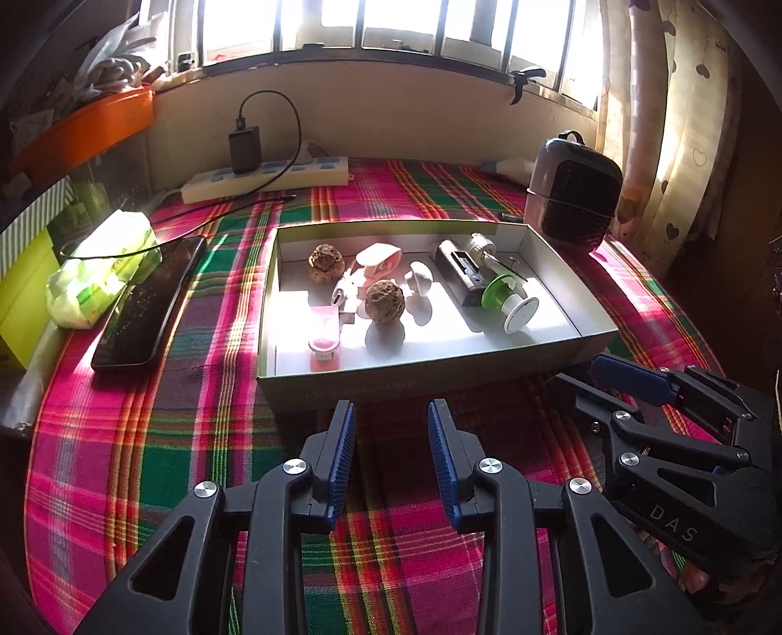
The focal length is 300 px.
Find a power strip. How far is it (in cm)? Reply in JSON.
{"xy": [324, 170], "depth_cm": 36.4}
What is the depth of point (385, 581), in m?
0.10
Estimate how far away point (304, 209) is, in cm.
32.0
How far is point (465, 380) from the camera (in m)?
0.17
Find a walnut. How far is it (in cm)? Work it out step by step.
Location: (384, 303)
Endpoints: (384, 280), (384, 323)
Span in pixels = 323 − 280 = 43 px
Physical span ≈ 2.9 cm
Depth = focal length × physical span / span in pixels = 300 × 2.9 / 43 = 20.2 cm
